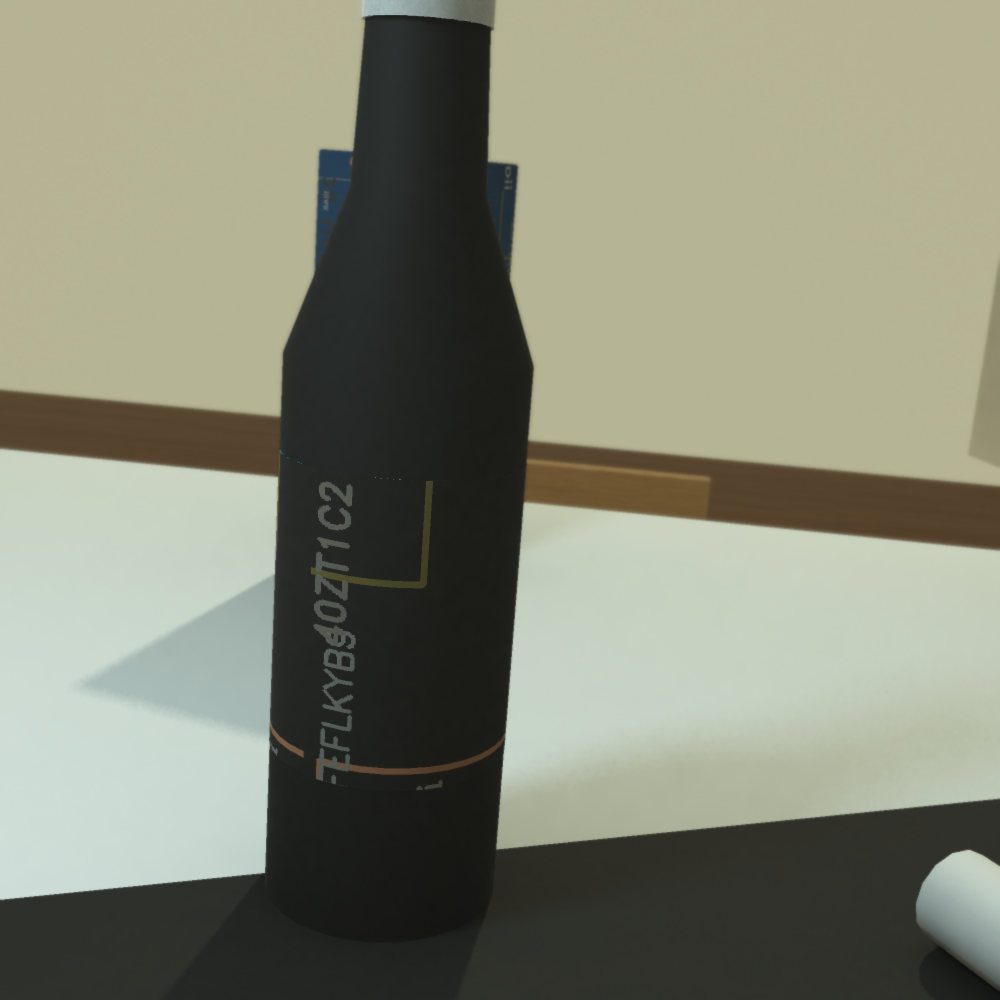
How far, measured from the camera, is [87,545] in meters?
0.638

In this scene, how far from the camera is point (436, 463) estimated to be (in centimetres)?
29.7

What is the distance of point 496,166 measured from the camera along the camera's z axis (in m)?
0.608

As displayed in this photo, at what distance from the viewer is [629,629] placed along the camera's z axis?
1.885 ft

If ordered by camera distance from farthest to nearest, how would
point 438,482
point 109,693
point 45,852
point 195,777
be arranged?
point 109,693, point 195,777, point 45,852, point 438,482

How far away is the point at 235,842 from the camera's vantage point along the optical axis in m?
0.371

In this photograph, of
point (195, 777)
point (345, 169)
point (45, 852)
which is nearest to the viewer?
point (45, 852)

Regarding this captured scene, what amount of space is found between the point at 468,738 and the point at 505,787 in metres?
0.104

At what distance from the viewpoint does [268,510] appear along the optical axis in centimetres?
72.6

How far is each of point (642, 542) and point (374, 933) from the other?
1.369ft

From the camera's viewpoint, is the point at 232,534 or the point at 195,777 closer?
the point at 195,777

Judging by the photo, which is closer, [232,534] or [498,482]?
[498,482]

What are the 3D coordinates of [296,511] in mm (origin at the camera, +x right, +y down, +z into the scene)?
(-47, 3, 309)

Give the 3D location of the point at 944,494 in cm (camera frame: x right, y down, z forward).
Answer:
(150.7, -1.9, 452.8)

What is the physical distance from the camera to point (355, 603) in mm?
304

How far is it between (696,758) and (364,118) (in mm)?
248

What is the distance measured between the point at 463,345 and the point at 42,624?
30.2 centimetres

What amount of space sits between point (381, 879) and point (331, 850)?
14 mm

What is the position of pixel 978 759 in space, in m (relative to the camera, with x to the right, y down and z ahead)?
(0.167, 0.090, 0.465)

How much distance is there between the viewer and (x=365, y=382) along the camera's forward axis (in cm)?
29.2

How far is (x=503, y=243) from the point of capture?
2.064 ft

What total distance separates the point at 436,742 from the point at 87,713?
0.184m
